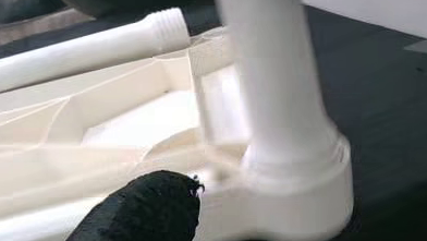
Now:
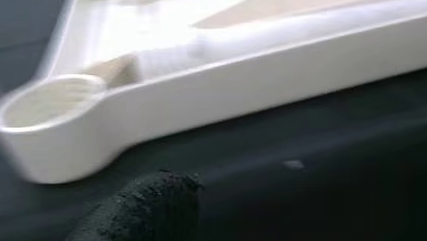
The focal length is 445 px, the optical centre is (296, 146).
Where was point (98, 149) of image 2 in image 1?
out of view
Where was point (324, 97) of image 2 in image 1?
out of view
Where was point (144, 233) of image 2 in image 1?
on the gripper
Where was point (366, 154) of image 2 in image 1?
out of view
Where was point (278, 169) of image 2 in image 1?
out of view
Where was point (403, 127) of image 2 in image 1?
out of view
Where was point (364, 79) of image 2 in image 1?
out of view
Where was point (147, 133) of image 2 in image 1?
out of view
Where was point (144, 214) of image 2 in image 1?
on the gripper
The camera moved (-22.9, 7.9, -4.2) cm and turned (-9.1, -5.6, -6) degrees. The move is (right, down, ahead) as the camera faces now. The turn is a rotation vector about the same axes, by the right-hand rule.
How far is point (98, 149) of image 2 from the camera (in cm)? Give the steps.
Same point in image 1: out of view, so can't triangulate
Depth by eye ≈ 23.2 cm
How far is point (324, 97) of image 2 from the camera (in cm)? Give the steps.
Same point in image 1: out of view, so can't triangulate
Depth by eye ≈ 27.5 cm
